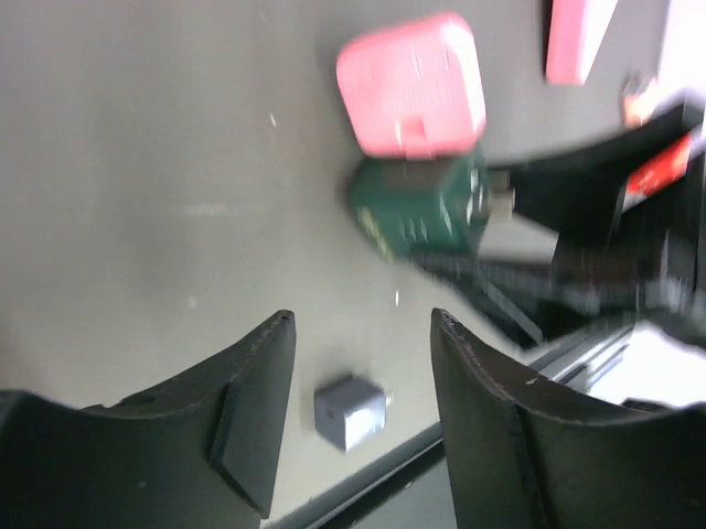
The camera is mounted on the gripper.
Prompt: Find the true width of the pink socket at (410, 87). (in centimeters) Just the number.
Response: 6.6

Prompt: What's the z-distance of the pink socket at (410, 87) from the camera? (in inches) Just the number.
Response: 7.7

